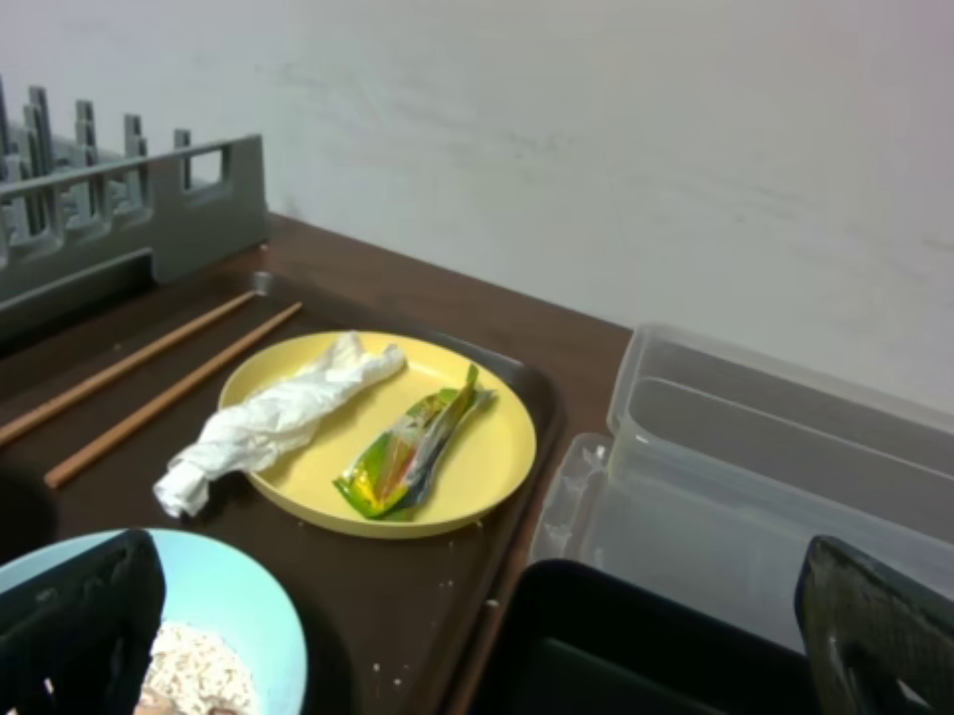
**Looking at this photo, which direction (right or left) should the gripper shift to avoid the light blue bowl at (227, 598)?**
right

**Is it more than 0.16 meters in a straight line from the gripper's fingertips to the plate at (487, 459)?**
yep

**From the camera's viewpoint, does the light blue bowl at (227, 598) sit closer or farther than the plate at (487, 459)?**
closer

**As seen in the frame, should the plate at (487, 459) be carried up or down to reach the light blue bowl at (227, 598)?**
down

